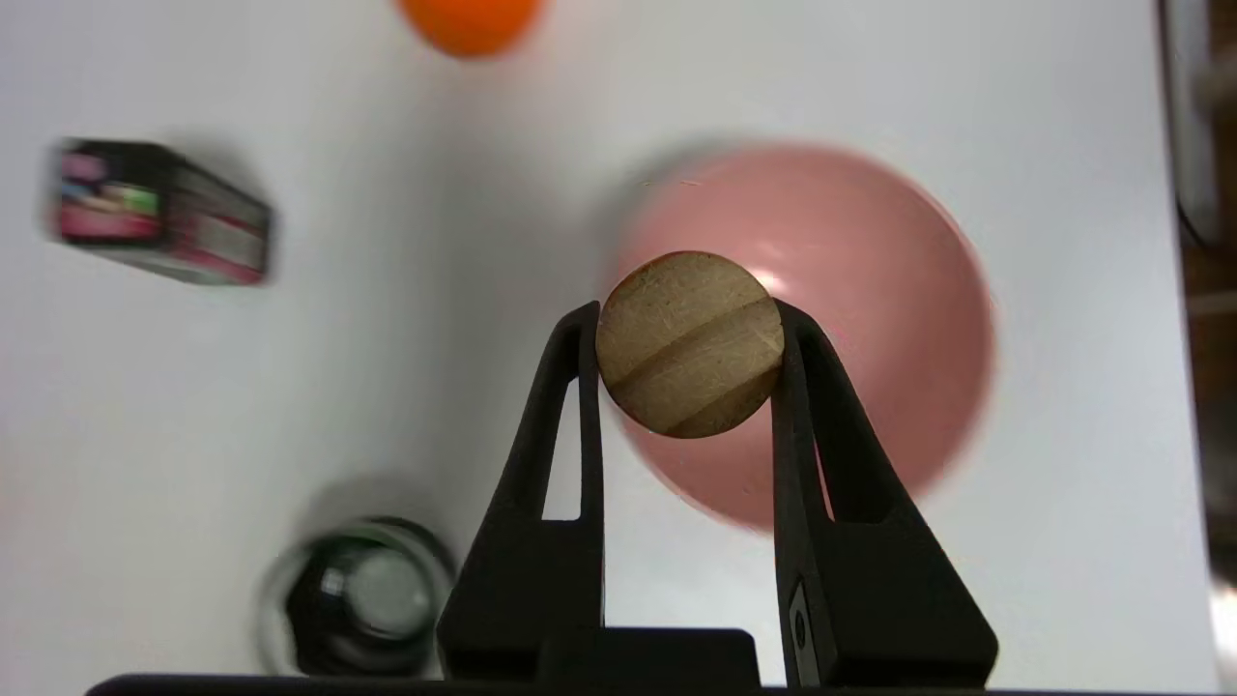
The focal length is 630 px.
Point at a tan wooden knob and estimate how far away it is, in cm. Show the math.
Location: (691, 347)
Edges: (596, 345), (784, 345)
Size in the image = 784 - 596 = 188 px
Physical size ≈ 3.1 cm
Distance from the camera = focal length * physical size / size in the image = 630 * 3.1 / 188 = 10.4 cm
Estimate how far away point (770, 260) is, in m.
0.30
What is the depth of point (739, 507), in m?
0.25
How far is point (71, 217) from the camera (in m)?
0.24
